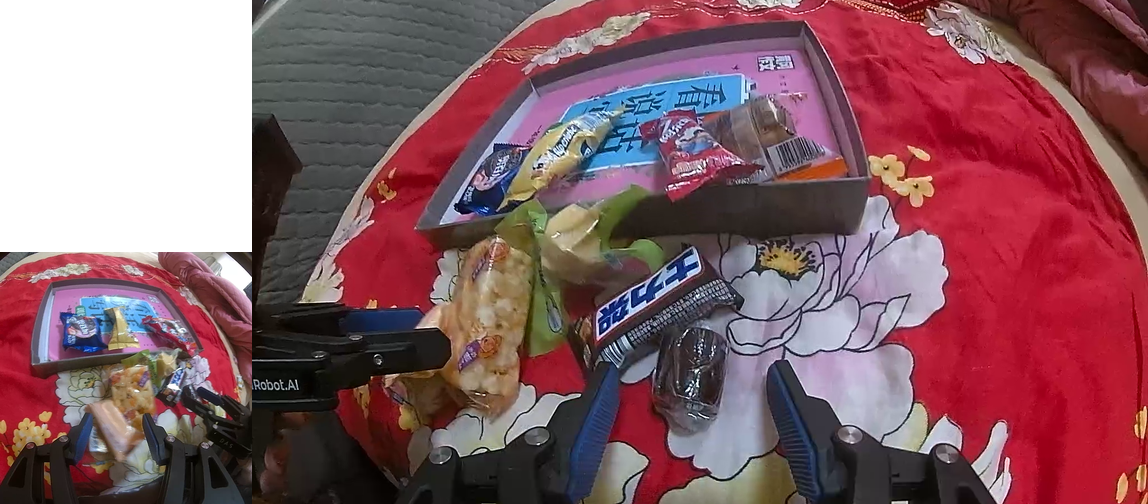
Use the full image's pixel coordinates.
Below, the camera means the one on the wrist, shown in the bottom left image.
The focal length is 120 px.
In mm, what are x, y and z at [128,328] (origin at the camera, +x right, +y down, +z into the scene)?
(4, -68, 154)

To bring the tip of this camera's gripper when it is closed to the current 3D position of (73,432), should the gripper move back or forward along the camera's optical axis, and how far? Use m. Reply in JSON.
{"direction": "back", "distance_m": 0.049}

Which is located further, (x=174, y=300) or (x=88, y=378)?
(x=174, y=300)

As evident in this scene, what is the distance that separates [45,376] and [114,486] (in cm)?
16.8

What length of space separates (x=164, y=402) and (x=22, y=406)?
20.1 centimetres

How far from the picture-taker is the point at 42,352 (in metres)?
0.132

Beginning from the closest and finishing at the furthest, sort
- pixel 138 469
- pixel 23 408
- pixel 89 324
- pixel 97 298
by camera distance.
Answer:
1. pixel 23 408
2. pixel 138 469
3. pixel 89 324
4. pixel 97 298

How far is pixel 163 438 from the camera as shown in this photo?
0.077 m

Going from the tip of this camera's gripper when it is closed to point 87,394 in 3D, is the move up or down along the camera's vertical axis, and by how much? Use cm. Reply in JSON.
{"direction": "up", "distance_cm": 2.1}

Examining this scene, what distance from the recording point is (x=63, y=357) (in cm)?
14.7

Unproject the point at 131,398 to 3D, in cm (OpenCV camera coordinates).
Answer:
(0.6, 2.3, 12.9)

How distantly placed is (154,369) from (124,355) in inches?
1.72

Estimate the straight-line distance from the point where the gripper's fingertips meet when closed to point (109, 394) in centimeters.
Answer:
3.4

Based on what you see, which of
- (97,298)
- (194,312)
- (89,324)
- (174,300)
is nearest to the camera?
(89,324)

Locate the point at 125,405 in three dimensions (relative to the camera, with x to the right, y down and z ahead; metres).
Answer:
(-0.001, 0.030, 0.128)

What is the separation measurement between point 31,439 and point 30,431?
1.0 centimetres

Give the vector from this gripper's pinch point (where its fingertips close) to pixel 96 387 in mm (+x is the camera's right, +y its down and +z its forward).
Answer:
(-30, -30, 21)

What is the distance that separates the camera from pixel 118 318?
158 mm

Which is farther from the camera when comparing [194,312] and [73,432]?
[194,312]

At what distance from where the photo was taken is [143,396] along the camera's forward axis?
13.1cm

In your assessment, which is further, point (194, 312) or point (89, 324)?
point (194, 312)

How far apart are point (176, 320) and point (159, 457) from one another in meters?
0.248

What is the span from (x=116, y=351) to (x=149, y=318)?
102mm

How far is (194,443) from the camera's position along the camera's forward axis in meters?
0.159

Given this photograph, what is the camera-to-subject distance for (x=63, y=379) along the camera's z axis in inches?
5.22

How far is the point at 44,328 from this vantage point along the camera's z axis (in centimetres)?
14.7

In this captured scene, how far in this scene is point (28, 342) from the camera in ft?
0.444
